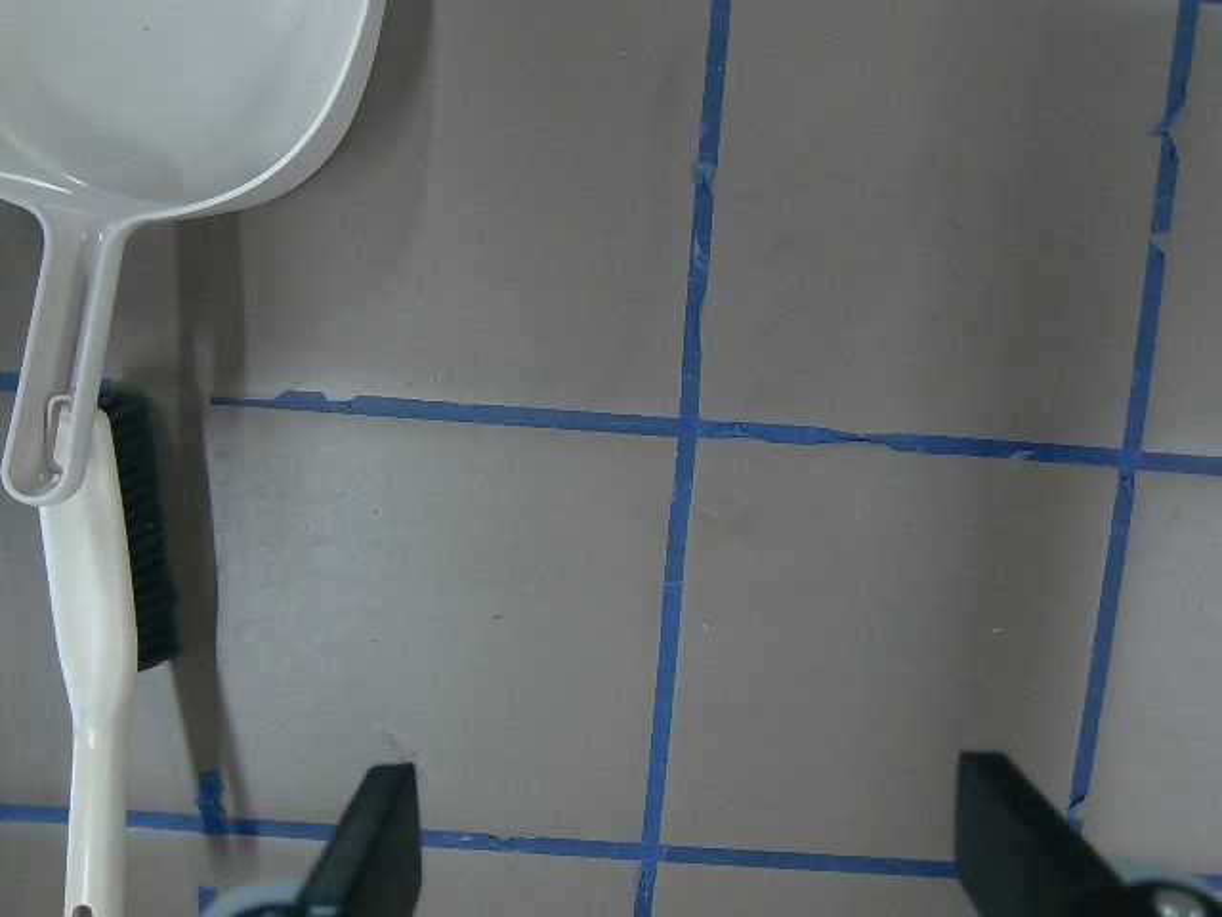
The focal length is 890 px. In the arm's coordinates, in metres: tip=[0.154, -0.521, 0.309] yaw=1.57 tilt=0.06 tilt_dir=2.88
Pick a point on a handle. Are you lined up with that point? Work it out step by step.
Handle: at (83, 247)
Spot straight below the gripper: (631, 533)
Error right in the picture ≈ -0.239 m
Error up in the picture ≈ 0.142 m
Picture right, in the arm's axes = (cos(yaw), sin(yaw)) = (cos(1.57), sin(1.57)) = (0.001, 1.000)
Picture up, in the arm's axes = (-sin(yaw), cos(yaw)) = (-1.000, 0.001)
Move = error right * picture right + error up * picture up = -0.239 * (0.001, 1.000) + 0.142 * (-1.000, 0.001) = (-0.142, -0.239) m
Target = tip + move = (0.154, -0.521) + (-0.142, -0.239) = (0.012, -0.760) m
Distance to move = sqrt((-0.142)^2 + (-0.239)^2) = 0.278 m
Lined up (within 0.02 m)? 0.278 >= 0.02, so no
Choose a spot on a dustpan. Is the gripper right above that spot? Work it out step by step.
Dustpan: at (149, 109)
Spot straight below the gripper: (631, 533)
Error right in the picture ≈ -0.235 m
Error up in the picture ≈ 0.219 m
Picture right, in the arm's axes = (cos(yaw), sin(yaw)) = (cos(1.57), sin(1.57)) = (0.001, 1.000)
Picture up, in the arm's axes = (-sin(yaw), cos(yaw)) = (-1.000, 0.001)
Move = error right * picture right + error up * picture up = -0.235 * (0.001, 1.000) + 0.219 * (-1.000, 0.001) = (-0.219, -0.235) m
Target = tip + move = (0.154, -0.521) + (-0.219, -0.235) = (-0.065, -0.756) m
Distance to move = sqrt((-0.219)^2 + (-0.235)^2) = 0.321 m
Lined up (within 0.02 m)? 0.321 >= 0.02, so no
